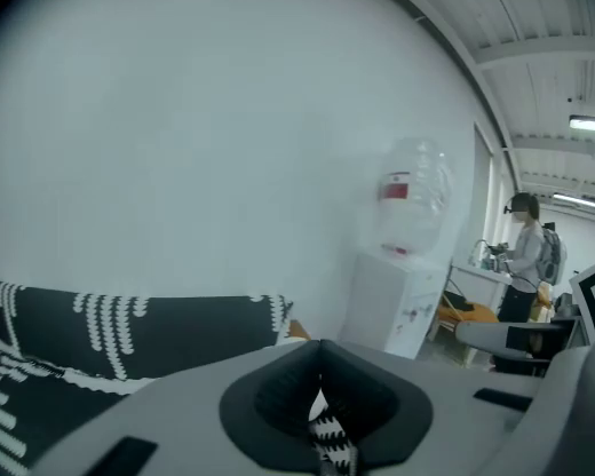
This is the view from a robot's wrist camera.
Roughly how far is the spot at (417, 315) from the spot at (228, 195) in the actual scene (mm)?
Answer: 845 millimeters
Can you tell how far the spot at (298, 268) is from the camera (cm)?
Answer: 67.8 centimeters
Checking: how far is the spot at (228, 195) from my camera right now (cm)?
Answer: 54.7 centimeters
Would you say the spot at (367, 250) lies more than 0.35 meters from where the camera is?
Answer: Yes
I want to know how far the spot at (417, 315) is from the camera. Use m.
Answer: 0.569 meters
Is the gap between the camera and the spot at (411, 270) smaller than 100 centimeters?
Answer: Yes
